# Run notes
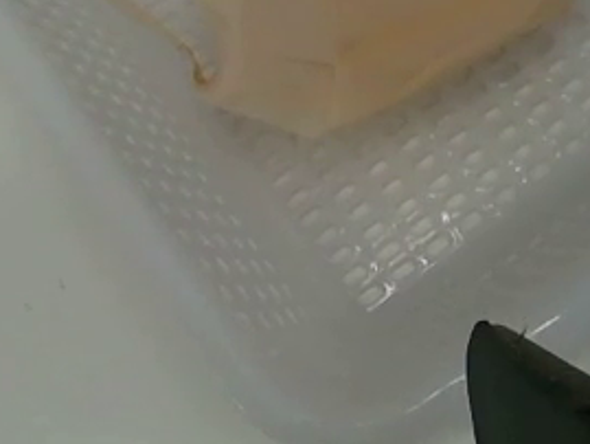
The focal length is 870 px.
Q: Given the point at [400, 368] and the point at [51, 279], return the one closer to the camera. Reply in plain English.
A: The point at [400, 368] is the nearer one.
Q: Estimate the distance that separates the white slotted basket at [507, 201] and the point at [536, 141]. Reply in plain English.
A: Best guess: 26 mm.
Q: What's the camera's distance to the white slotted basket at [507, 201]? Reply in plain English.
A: The depth is 338 mm.
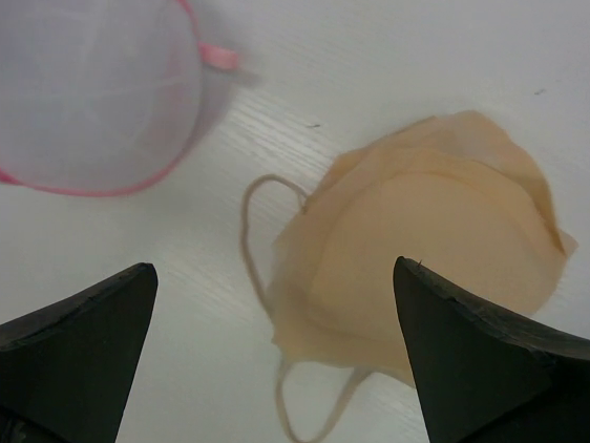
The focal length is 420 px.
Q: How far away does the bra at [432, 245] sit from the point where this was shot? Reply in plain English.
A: Roughly 226 mm.
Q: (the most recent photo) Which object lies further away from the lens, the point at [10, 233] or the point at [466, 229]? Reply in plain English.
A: the point at [10, 233]
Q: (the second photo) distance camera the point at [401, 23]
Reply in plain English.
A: Roughly 272 mm from the viewpoint.
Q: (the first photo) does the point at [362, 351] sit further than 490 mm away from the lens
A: Nope
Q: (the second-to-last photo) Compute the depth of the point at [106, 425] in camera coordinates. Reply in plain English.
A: I'd estimate 335 mm.
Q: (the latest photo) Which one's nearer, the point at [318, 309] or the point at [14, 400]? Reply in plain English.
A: The point at [14, 400] is closer to the camera.
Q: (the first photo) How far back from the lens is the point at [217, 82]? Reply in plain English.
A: Around 312 mm.
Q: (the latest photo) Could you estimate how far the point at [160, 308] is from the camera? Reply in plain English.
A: About 309 mm from the camera.
